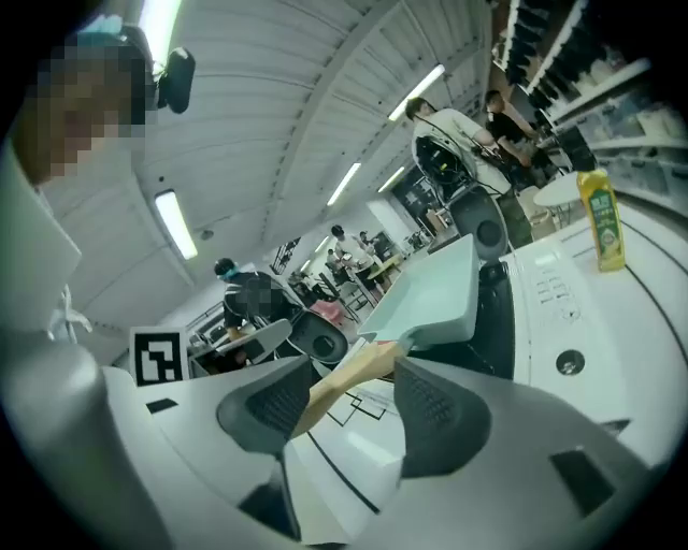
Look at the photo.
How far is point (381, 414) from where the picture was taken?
0.24m
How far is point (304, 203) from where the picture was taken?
4.03m
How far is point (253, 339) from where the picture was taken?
0.18m
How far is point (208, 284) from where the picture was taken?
3.22m
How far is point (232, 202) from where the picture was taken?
2.27m
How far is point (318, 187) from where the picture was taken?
3.81m
